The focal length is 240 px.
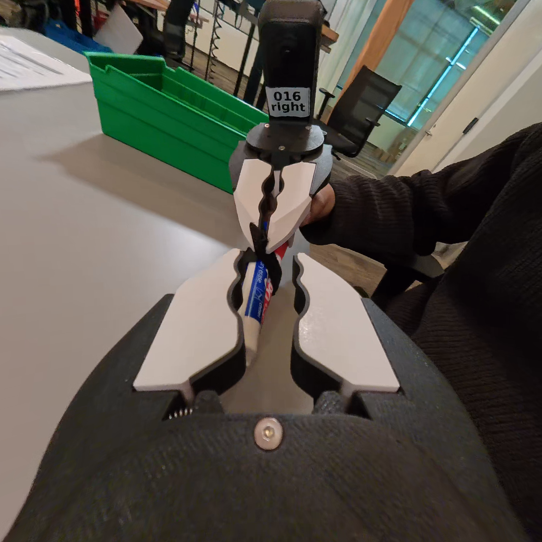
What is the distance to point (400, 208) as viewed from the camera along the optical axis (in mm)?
317

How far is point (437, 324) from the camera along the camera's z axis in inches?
10.29

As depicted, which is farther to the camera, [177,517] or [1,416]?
[1,416]

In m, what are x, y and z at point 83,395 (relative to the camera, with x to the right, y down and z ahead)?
(-0.047, 0.031, 0.061)

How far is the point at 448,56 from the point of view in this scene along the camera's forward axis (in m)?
4.079

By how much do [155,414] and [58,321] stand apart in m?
0.192

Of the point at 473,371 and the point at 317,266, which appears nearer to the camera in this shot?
the point at 317,266

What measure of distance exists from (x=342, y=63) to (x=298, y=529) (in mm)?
5918

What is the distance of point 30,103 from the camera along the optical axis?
0.376 metres

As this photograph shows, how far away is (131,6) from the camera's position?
7.828 ft

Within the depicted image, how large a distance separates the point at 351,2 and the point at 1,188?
592.1cm

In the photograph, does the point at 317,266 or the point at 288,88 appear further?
the point at 288,88

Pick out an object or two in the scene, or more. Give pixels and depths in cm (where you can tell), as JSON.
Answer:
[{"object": "green bin", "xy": [172, 115], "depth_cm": 35.3}, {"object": "black band", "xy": [262, 248]}, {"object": "black chair", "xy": [360, 112], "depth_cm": 227.9}, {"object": "grey table", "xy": [65, 232], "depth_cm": 24.5}]

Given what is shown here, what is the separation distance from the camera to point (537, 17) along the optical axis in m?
2.257

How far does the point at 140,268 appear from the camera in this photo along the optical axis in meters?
0.252

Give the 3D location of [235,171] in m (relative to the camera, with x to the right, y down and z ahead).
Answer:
(-0.030, -0.085, 0.203)

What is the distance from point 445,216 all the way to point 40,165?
20.15 inches

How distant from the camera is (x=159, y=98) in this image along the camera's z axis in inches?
13.39
